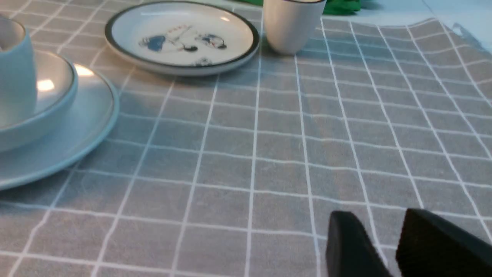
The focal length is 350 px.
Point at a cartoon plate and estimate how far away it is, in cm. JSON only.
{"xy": [181, 34], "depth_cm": 47.3}
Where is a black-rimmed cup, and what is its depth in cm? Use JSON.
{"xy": [291, 26], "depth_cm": 43.3}
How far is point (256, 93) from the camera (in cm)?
39.8
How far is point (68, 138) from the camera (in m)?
0.287
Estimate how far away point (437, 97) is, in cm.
43.6
